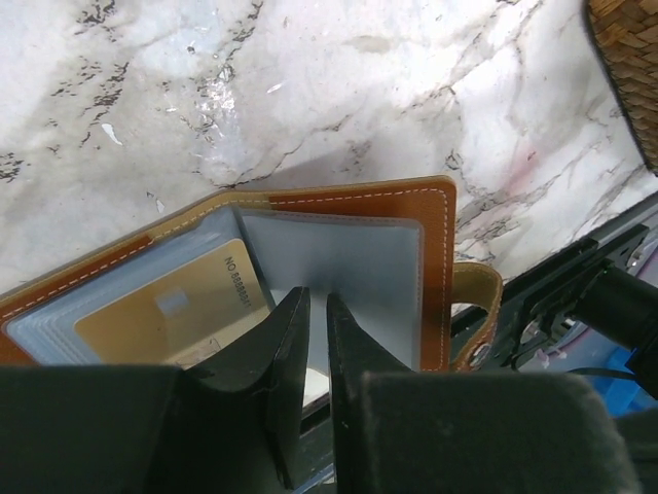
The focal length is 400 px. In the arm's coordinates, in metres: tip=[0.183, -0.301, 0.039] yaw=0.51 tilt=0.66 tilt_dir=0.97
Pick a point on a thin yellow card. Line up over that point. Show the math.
Thin yellow card: pixel (181, 318)
Going straight down, the gripper lands at: (279, 267)
Offset right in the picture ≈ -0.044 m
Offset up in the picture ≈ 0.009 m, ignoring height (the point only appears below the landing spot because of the viewpoint)
Picture right, in the arm's axes = (cos(yaw), sin(yaw)) = (cos(0.51), sin(0.51)) = (0.873, 0.488)
Picture up, in the arm's axes = (-sin(yaw), cos(yaw)) = (-0.488, 0.873)
Move = offset right × picture right + offset up × picture up = -0.044 × (0.873, 0.488) + 0.009 × (-0.488, 0.873) = (-0.043, -0.014) m
New position = tip + move = (0.183, -0.301) + (-0.043, -0.014) = (0.140, -0.315) m
Distance to move = √((-0.043)² + (-0.014)²) = 0.045 m
Lined up to begin with (within 0.02 m)? 0.045 ≥ 0.02, so no
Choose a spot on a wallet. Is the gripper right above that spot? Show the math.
Wallet: pixel (368, 242)
Going straight down, the gripper lands at: (279, 267)
Offset right in the picture ≈ 0.010 m
Offset up in the picture ≈ 0.031 m
Picture right, in the arm's axes = (cos(yaw), sin(yaw)) = (cos(0.51), sin(0.51)) = (0.873, 0.488)
Picture up, in the arm's axes = (-sin(yaw), cos(yaw)) = (-0.488, 0.873)
Move = offset right × picture right + offset up × picture up = 0.010 × (0.873, 0.488) + 0.031 × (-0.488, 0.873) = (-0.006, 0.032) m
New position = tip + move = (0.183, -0.301) + (-0.006, 0.032) = (0.177, -0.269) m
Distance to move = √((-0.006)² + 0.032²) = 0.033 m
Lined up (within 0.02 m)? 0.033 ≥ 0.02, so no
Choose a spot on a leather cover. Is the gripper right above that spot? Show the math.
Leather cover: pixel (426, 201)
Going straight down, the gripper lands at: (279, 267)
Offset right in the picture ≈ 0.027 m
Offset up in the picture ≈ 0.044 m
Picture right, in the arm's axes = (cos(yaw), sin(yaw)) = (cos(0.51), sin(0.51)) = (0.873, 0.488)
Picture up, in the arm's axes = (-sin(yaw), cos(yaw)) = (-0.488, 0.873)
Move = offset right × picture right + offset up × picture up = 0.027 × (0.873, 0.488) + 0.044 × (-0.488, 0.873) = (0.002, 0.052) m
New position = tip + move = (0.183, -0.301) + (0.002, 0.052) = (0.185, -0.249) m
Distance to move = √(0.002² + 0.052²) = 0.052 m
Lined up (within 0.02 m)? 0.052 ≥ 0.02, so no
